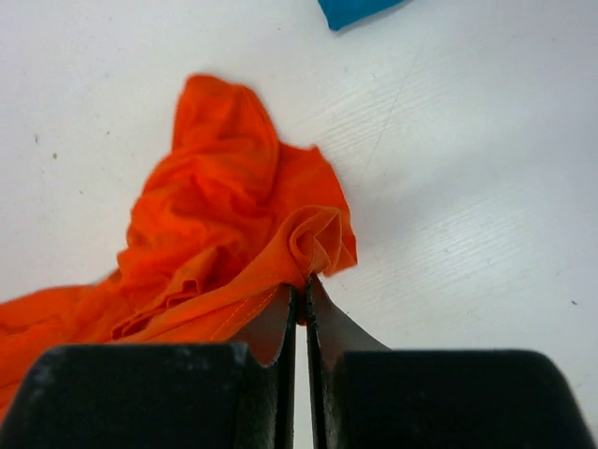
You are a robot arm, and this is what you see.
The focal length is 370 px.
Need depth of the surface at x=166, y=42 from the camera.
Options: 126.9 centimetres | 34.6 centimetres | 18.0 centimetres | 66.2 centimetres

34.6 centimetres

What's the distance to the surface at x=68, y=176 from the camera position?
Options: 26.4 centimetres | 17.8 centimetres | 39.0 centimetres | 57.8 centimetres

39.0 centimetres

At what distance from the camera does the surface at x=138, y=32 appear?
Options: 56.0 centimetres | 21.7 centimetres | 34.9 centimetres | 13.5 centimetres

34.9 centimetres

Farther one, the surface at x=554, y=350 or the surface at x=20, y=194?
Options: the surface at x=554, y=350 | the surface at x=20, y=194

the surface at x=20, y=194

